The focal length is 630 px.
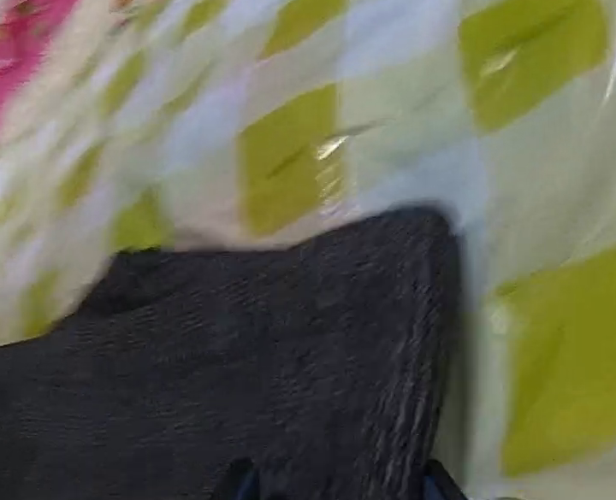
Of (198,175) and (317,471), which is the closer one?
(317,471)

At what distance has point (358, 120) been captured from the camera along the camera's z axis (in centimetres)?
24.3

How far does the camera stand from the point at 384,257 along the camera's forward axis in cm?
17.0

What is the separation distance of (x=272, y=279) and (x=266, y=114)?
0.122 metres

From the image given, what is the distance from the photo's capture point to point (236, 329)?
0.193 m

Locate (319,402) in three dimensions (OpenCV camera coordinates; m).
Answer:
(0.003, 0.038, 0.156)

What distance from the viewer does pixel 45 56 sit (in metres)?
0.964

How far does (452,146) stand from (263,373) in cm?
9.4

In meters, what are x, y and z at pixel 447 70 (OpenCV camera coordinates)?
(0.049, -0.066, 0.221)

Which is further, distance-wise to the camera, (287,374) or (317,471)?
(287,374)

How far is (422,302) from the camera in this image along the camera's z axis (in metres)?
0.155

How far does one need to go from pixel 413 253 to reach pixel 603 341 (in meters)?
0.055

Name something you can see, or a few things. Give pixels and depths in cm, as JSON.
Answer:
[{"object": "pants", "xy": [252, 367], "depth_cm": 17.9}]

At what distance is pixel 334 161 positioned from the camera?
0.242 metres

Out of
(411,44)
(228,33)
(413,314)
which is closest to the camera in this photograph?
(413,314)

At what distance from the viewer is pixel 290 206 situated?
25.0 cm

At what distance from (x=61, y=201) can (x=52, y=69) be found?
0.509 metres

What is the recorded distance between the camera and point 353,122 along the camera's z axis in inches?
9.64
